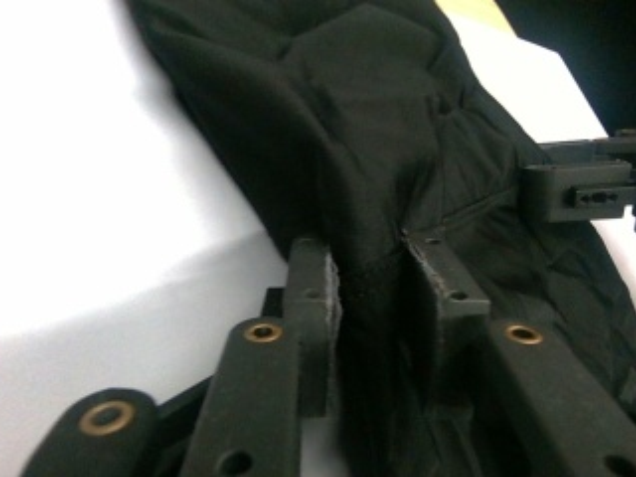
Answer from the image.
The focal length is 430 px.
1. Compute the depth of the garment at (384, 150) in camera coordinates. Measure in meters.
0.129 m.
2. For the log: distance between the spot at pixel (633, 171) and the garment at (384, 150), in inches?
5.0 in.
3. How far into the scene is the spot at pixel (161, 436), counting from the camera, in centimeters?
5.6 cm.
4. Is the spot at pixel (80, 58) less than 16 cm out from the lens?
Yes.
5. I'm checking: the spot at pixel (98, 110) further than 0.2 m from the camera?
No.
